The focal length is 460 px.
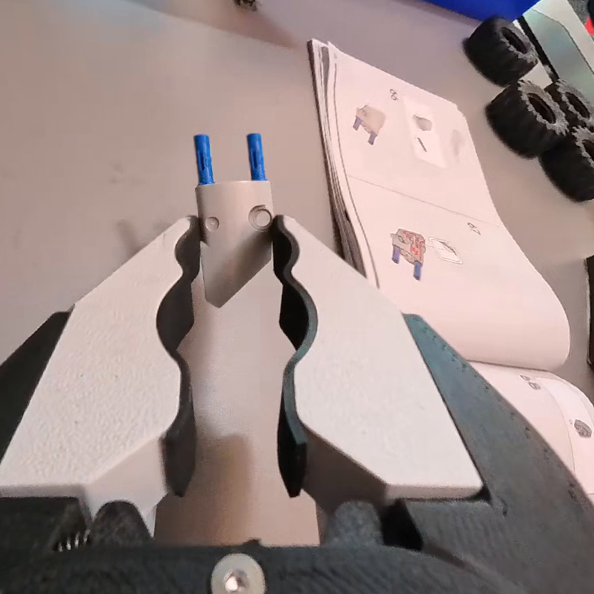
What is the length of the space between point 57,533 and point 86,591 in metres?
0.01

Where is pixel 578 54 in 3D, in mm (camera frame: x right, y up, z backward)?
(307, 277, -547)

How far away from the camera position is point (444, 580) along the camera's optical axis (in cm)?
5.5

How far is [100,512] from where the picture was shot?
0.06 metres

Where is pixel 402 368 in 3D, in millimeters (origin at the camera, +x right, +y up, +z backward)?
(17, -12, -86)

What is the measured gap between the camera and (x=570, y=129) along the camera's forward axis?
0.37m

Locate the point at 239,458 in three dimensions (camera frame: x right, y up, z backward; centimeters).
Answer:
(-2.1, -5.3, -15.7)

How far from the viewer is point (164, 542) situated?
13.6 centimetres

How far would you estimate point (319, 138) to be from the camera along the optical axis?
9.73 inches

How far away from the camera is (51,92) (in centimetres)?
16.7

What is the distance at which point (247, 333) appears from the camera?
17.7 centimetres

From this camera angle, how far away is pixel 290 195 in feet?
0.71

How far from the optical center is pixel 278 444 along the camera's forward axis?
6.25 inches
